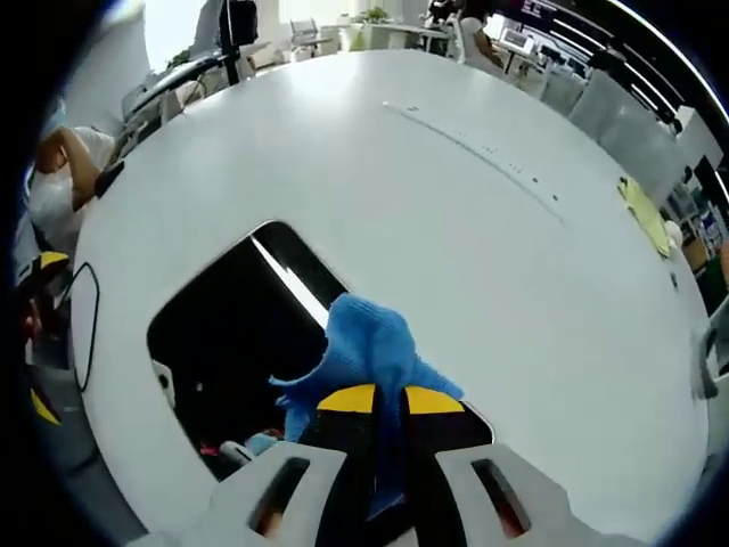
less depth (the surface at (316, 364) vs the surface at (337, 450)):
surface at (337, 450)
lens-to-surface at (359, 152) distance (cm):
23.0
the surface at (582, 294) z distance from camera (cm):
17.3
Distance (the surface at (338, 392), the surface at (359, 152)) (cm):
22.8
